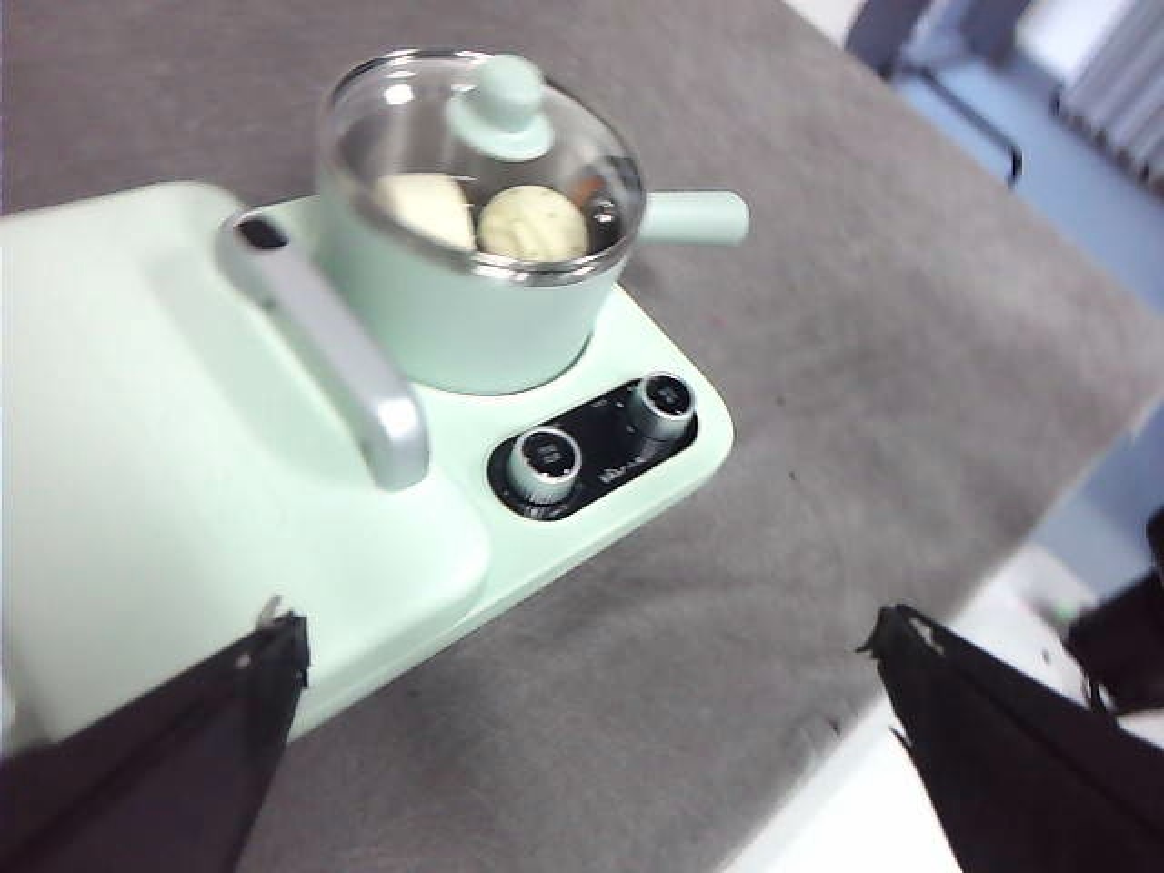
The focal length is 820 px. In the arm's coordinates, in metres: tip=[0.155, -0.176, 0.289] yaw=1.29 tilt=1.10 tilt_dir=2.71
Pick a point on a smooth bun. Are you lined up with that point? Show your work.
Smooth bun: at (422, 204)
Going straight down, the gripper lands: below the picture
Gap right in the picture ≈ -0.048 m
Gap up in the picture ≈ 0.277 m
Picture right, in the arm's axes = (cos(yaw), sin(yaw)) = (cos(1.29), sin(1.29)) = (0.277, 0.961)
Picture up, in the arm's axes = (-sin(yaw), cos(yaw)) = (-0.961, 0.277)
Move = gap right × picture right + gap up × picture up = -0.048 × (0.277, 0.961) + 0.277 × (-0.961, 0.277) = (-0.279, 0.031) m
Target = tip + move = (0.155, -0.176) + (-0.279, 0.031) = (-0.124, -0.145) m
Length of the move = √((-0.279)² + 0.031²) = 0.281 m
Lined up (within 0.02 m)? 0.281 ≥ 0.02, so no
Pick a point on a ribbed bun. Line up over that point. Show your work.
Ribbed bun: at (531, 222)
Going straight down, the gripper lands: below the picture
Gap right in the picture ≈ 0.004 m
Gap up in the picture ≈ 0.273 m
Picture right, in the arm's axes = (cos(yaw), sin(yaw)) = (cos(1.29), sin(1.29)) = (0.277, 0.961)
Picture up, in the arm's axes = (-sin(yaw), cos(yaw)) = (-0.961, 0.277)
Move = gap right × picture right + gap up × picture up = 0.004 × (0.277, 0.961) + 0.273 × (-0.961, 0.277) = (-0.261, 0.079) m
Target = tip + move = (0.155, -0.176) + (-0.261, 0.079) = (-0.106, -0.097) m
Length of the move = √((-0.261)² + 0.079²) = 0.273 m
Lined up before the move (within 0.02 m)? 0.273 ≥ 0.02, so no
